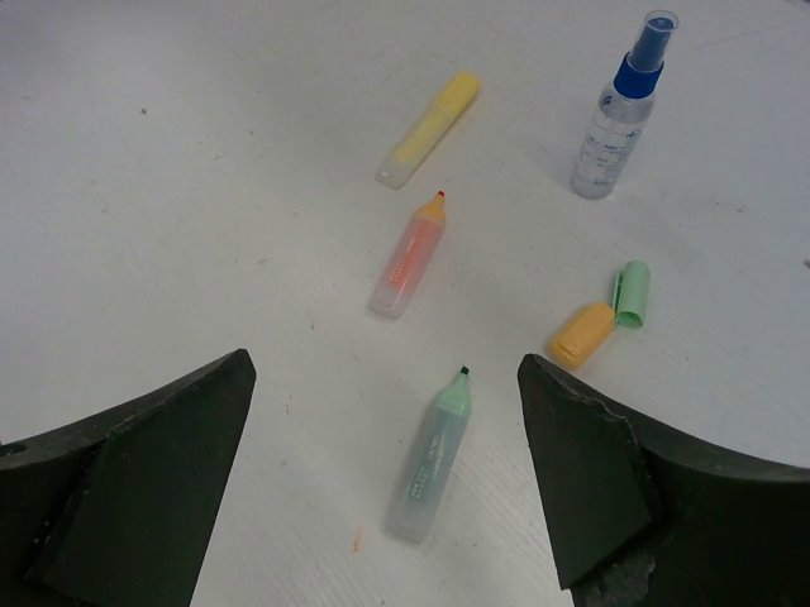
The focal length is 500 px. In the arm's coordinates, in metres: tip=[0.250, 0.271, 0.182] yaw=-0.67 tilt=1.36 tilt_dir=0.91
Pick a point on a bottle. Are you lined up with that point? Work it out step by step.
Bottle: at (625, 104)
Spot straight below the gripper: (412, 461)
Offset right in the picture ≈ 0.129 m
Offset up in the picture ≈ 0.185 m
Picture right, in the arm's axes = (cos(yaw), sin(yaw)) = (cos(-0.67), sin(-0.67)) = (0.784, -0.621)
Picture up, in the arm's axes = (-sin(yaw), cos(yaw)) = (0.621, 0.784)
Move = offset right * picture right + offset up * picture up = 0.129 * (0.784, -0.621) + 0.185 * (0.621, 0.784) = (0.216, 0.065) m
Goal = tip + move = (0.250, 0.271) + (0.216, 0.065) = (0.466, 0.336) m
Length of the move = sqrt(0.216^2 + 0.065^2) = 0.226 m
Lined up (within 0.02 m)? 0.226 >= 0.02, so no
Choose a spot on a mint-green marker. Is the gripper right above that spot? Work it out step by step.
Mint-green marker: at (446, 424)
Spot straight below the gripper: (412, 461)
Offset right in the picture ≈ 0.020 m
Offset up in the picture ≈ 0.020 m
Picture right, in the arm's axes = (cos(yaw), sin(yaw)) = (cos(-0.67), sin(-0.67)) = (0.784, -0.621)
Picture up, in the arm's axes = (-sin(yaw), cos(yaw)) = (0.621, 0.784)
Move = offset right * picture right + offset up * picture up = 0.020 * (0.784, -0.621) + 0.020 * (0.621, 0.784) = (0.028, 0.003) m
Goal = tip + move = (0.250, 0.271) + (0.028, 0.003) = (0.278, 0.274) m
Length of the move = sqrt(0.028^2 + 0.003^2) = 0.028 m
Lined up (within 0.02 m)? 0.028 >= 0.02, so no
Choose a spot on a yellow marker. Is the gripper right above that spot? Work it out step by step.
Yellow marker: at (460, 91)
Spot straight below the gripper: (412, 461)
Offset right in the picture ≈ 0.039 m
Offset up in the picture ≈ 0.280 m
Picture right, in the arm's axes = (cos(yaw), sin(yaw)) = (cos(-0.67), sin(-0.67)) = (0.784, -0.621)
Picture up, in the arm's axes = (-sin(yaw), cos(yaw)) = (0.621, 0.784)
Move = offset right * picture right + offset up * picture up = 0.039 * (0.784, -0.621) + 0.280 * (0.621, 0.784) = (0.204, 0.195) m
Goal = tip + move = (0.250, 0.271) + (0.204, 0.195) = (0.454, 0.466) m
Length of the move = sqrt(0.204^2 + 0.195^2) = 0.282 m
Lined up (within 0.02 m)? 0.282 >= 0.02, so no
